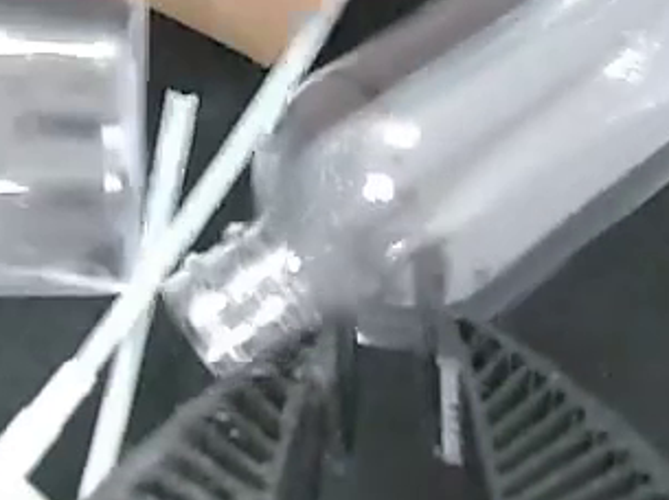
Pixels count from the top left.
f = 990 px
**Question:** Tell me if point (488,343) is farther away than point (319,33).
**Answer:** no

**Question:** Which is further off, point (176,121) or point (459,93)?
**Answer:** point (176,121)

**Question:** point (483,141) further than 23cm from cam
**Answer:** no

